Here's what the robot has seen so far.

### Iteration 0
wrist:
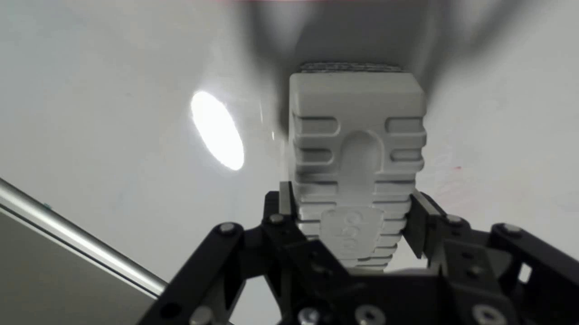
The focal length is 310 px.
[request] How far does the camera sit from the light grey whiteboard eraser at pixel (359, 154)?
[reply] Around 5.3 inches
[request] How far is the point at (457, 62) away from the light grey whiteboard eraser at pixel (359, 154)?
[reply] Around 3.3 inches
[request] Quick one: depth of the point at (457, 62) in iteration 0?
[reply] Around 6.5 inches

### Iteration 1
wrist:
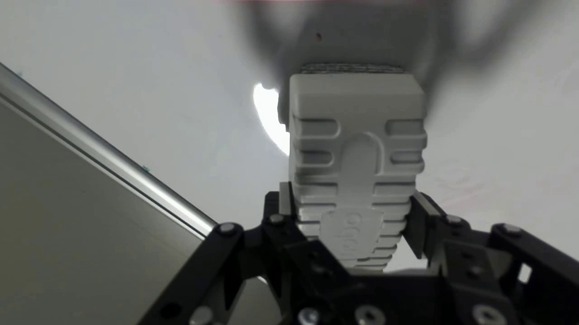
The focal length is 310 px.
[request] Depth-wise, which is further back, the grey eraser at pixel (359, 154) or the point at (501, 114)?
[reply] The point at (501, 114)

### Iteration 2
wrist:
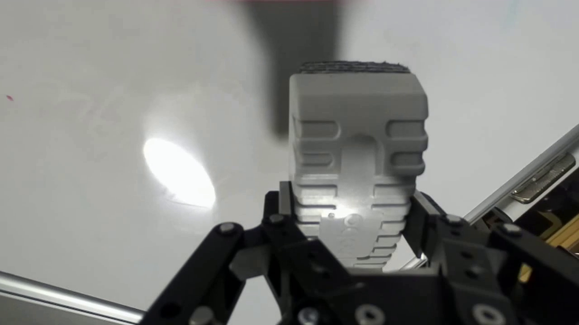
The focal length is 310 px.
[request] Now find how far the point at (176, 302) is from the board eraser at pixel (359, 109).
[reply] Around 3.7 inches
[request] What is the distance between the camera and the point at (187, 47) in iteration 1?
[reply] Around 6.7 inches
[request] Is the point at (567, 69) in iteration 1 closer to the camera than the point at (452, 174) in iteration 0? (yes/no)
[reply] Yes
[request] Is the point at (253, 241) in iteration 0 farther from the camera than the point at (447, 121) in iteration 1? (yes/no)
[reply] No
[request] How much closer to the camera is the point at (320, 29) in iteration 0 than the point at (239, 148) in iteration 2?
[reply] 4.5 inches
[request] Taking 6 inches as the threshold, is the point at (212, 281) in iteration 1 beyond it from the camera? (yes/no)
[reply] No
